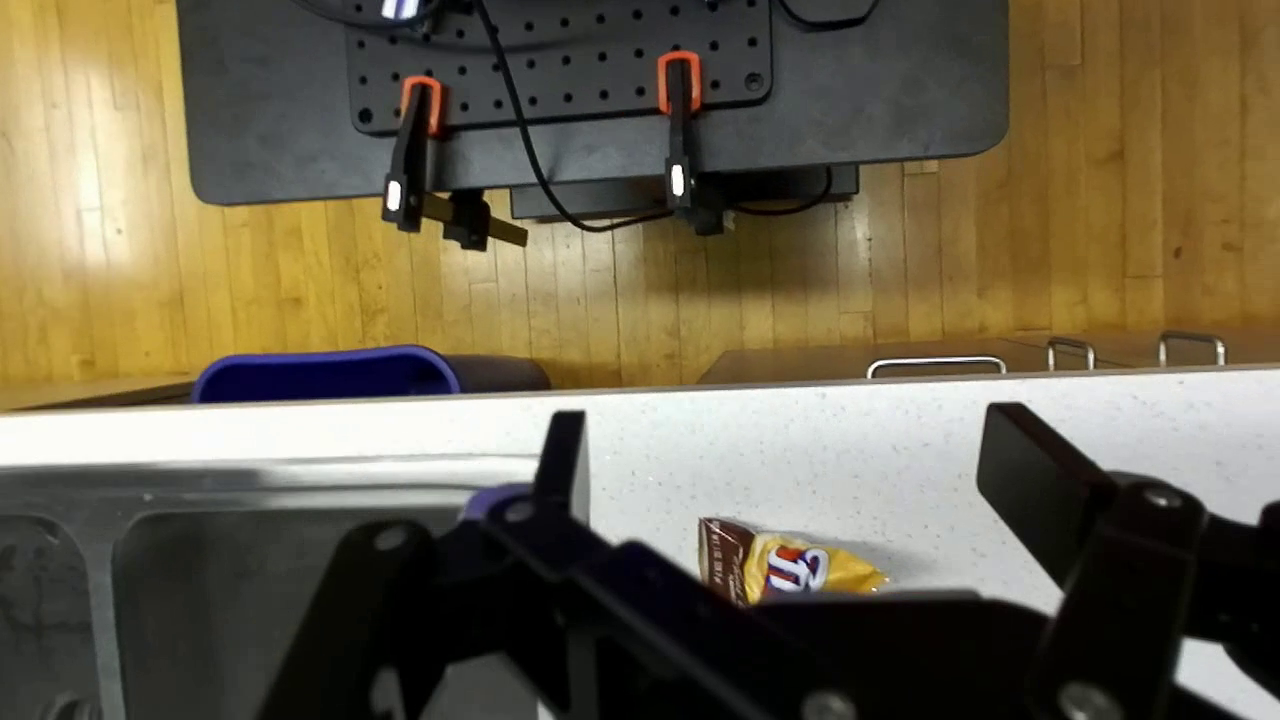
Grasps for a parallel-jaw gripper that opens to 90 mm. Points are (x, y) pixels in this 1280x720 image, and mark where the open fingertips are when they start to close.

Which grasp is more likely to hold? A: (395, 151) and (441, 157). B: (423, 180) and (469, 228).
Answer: A

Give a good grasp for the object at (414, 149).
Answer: [[382, 164], [451, 169]]

